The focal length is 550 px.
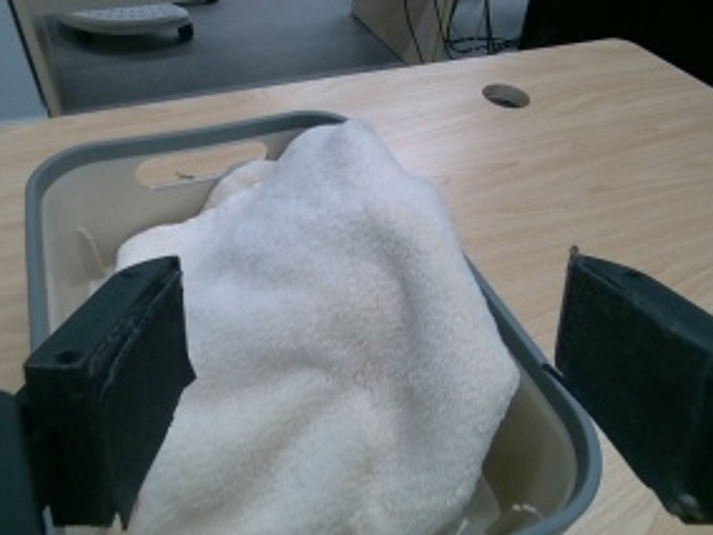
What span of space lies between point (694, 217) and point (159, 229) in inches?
16.54

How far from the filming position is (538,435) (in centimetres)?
23.2

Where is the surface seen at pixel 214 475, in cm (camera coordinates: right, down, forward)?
(-5.1, 7.5, 19.4)

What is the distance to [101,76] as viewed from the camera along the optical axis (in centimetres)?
165.7

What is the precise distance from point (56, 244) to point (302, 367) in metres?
0.165

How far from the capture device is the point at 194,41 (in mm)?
1876

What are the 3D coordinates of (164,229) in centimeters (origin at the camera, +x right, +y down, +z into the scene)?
(-12.2, -2.4, 33.6)

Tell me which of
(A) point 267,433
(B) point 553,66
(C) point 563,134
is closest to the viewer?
(A) point 267,433

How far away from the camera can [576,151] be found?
51.4cm

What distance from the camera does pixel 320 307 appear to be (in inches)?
8.58

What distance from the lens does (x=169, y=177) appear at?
39.3cm

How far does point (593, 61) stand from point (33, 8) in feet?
3.985

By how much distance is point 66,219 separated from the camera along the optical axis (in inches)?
11.81

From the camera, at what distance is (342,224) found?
0.230 metres

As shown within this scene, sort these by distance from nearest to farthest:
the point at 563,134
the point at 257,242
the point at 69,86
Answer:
the point at 257,242 < the point at 563,134 < the point at 69,86

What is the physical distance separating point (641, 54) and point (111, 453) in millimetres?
779

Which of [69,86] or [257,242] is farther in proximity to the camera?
[69,86]

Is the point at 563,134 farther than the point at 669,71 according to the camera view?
No

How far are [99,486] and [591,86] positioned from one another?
653 millimetres

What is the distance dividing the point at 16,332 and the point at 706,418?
0.343 metres

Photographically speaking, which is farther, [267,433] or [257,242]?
[257,242]

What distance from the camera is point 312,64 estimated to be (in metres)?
1.845

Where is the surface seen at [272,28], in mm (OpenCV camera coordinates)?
(-317, -890, 1998)
